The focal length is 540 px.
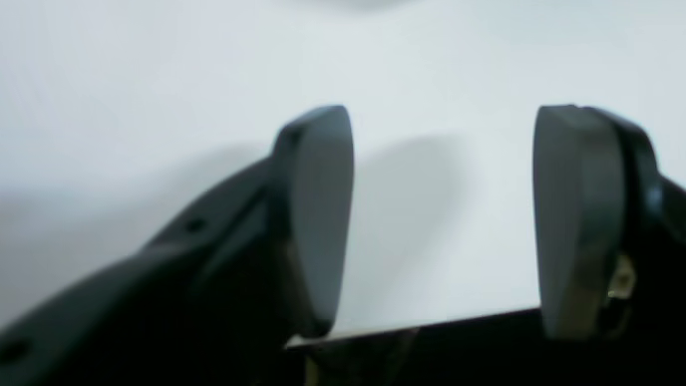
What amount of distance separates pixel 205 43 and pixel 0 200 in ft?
0.389

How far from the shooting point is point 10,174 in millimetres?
226

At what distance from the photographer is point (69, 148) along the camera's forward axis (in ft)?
0.684

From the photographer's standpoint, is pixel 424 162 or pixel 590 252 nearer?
pixel 590 252

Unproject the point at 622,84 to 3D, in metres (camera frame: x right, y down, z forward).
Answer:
(0.068, -0.027, 0.121)

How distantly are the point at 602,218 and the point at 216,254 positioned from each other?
5.6cm

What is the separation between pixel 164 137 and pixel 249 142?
0.031m

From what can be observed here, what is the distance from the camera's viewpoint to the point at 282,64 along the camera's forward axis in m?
0.160

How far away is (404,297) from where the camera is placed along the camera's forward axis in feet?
0.564

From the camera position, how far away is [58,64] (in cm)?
19.7

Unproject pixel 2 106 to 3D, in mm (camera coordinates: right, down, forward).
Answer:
(-116, -31, 215)

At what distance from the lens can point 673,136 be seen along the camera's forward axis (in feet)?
0.393

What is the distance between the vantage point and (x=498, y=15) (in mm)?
129

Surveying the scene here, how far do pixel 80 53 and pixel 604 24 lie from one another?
6.32 inches

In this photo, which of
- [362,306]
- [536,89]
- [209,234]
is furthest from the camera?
[362,306]

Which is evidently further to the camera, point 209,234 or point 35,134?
point 35,134

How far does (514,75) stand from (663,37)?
3.6 cm

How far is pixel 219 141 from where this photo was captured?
0.591 ft

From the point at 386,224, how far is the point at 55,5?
124mm

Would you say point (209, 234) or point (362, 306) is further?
point (362, 306)

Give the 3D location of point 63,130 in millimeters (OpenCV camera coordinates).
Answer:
(-92, -22, 207)

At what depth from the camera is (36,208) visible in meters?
0.227

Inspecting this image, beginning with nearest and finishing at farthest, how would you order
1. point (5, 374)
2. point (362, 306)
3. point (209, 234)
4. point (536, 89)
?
point (5, 374), point (209, 234), point (536, 89), point (362, 306)
